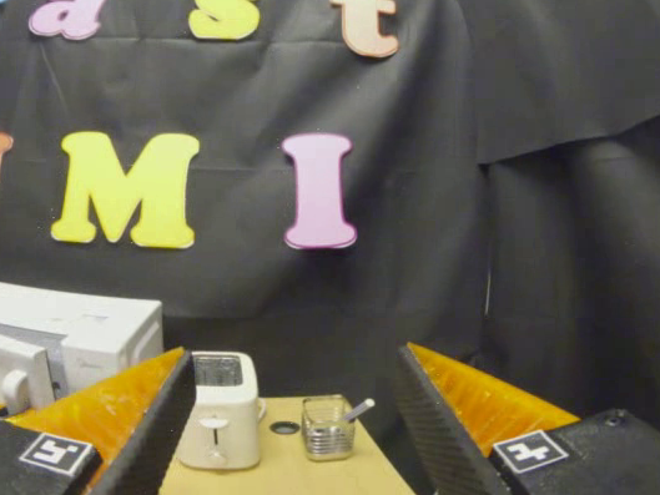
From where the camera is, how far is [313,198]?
3.039 feet

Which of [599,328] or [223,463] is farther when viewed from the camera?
[599,328]

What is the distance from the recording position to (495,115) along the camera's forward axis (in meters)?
0.935

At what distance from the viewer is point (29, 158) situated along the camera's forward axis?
76.6cm

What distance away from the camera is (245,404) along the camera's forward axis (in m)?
0.519

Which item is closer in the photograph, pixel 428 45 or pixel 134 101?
pixel 134 101

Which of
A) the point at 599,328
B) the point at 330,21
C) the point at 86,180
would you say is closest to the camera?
the point at 599,328

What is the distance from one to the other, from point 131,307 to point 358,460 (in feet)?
1.659

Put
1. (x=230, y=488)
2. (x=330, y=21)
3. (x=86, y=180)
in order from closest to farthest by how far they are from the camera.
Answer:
(x=230, y=488)
(x=86, y=180)
(x=330, y=21)

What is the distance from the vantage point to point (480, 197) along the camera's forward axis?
1010 millimetres

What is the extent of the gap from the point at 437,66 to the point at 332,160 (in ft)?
1.512

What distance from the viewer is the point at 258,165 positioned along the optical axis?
909mm

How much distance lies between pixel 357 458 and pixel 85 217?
819 millimetres

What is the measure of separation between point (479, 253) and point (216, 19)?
99.6 centimetres

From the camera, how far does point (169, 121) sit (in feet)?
2.849

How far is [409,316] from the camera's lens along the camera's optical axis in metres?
0.982

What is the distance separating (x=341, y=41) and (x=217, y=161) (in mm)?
502

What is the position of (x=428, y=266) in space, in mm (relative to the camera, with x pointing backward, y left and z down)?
(-987, -248, 57)

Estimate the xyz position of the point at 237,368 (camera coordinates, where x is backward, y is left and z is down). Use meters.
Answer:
(-0.633, 0.147, 0.234)

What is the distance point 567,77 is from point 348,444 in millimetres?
910

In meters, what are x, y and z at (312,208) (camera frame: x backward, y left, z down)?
(-0.926, 0.040, -0.101)

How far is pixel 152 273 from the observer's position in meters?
0.857

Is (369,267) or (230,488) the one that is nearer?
(230,488)
